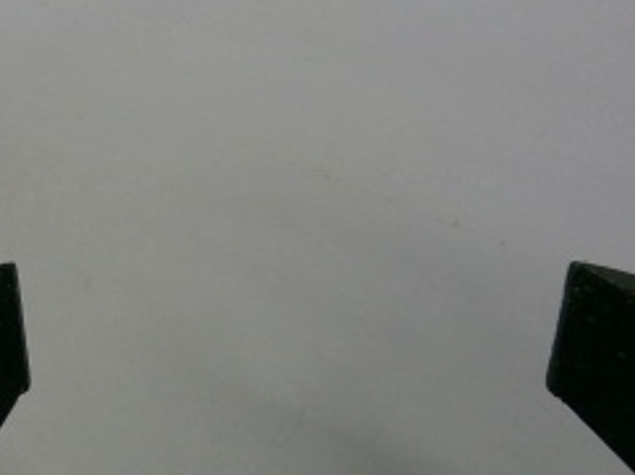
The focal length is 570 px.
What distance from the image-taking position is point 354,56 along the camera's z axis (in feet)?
0.835

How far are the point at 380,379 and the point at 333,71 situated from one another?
0.144 metres

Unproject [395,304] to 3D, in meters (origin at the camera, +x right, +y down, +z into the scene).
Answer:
(0.022, 0.019, 0.169)

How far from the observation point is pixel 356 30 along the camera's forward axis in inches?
10.58

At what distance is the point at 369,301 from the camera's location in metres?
0.169

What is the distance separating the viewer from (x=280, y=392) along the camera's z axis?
0.149 m

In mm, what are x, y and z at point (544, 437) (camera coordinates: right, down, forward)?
(54, 48, 145)

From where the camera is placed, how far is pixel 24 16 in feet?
0.927

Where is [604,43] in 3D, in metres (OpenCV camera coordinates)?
(0.119, -0.082, 0.260)

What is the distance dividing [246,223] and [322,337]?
0.163 feet

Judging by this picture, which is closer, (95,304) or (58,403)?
(58,403)

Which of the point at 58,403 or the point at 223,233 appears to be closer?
the point at 58,403

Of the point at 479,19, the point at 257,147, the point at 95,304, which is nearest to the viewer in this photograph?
the point at 95,304

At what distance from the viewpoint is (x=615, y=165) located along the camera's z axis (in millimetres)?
209

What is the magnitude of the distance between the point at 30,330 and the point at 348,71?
164mm

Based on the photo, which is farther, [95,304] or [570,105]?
[570,105]

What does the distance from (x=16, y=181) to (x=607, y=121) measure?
0.219 metres

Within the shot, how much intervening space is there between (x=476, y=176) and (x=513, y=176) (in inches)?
0.47

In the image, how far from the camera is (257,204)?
0.194m

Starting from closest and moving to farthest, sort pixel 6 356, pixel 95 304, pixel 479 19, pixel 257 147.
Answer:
pixel 6 356 → pixel 95 304 → pixel 257 147 → pixel 479 19

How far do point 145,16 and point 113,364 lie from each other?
0.198 meters

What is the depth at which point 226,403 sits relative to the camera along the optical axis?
14.7 centimetres

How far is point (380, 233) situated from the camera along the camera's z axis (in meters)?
0.186
